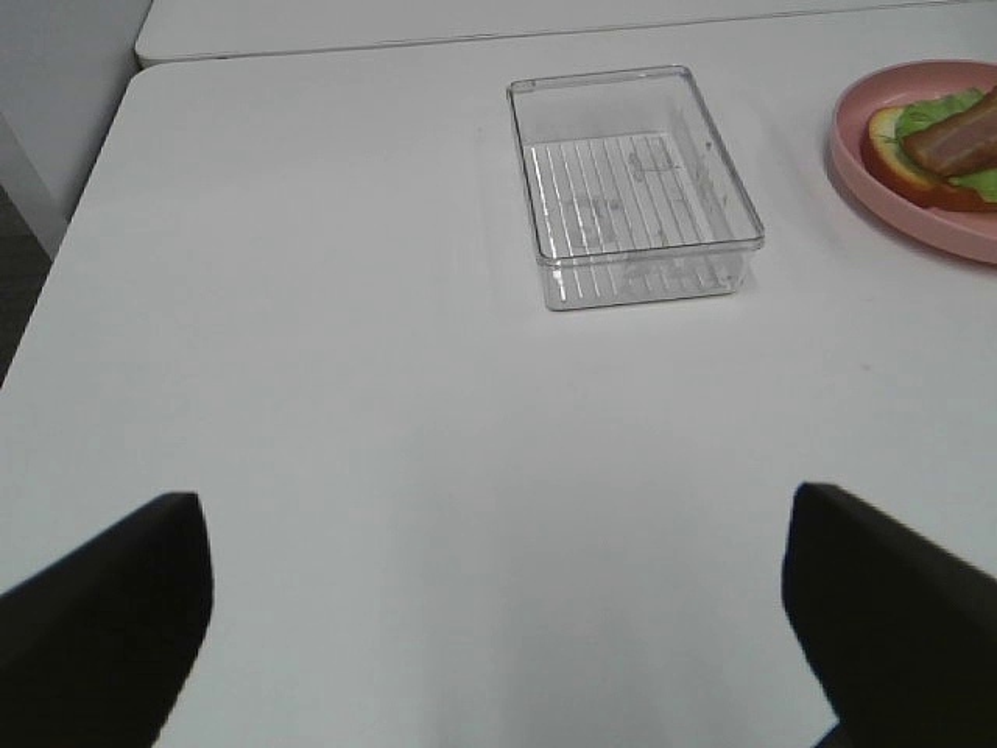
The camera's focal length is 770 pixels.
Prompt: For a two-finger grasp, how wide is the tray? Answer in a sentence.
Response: The tray has a width of 14.0 centimeters.

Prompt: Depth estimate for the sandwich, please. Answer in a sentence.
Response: The sandwich has a depth from the camera of 50.7 centimeters.

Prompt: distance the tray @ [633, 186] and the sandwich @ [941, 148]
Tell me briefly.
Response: Straight-line distance, the tray to the sandwich: 19.8 centimeters.

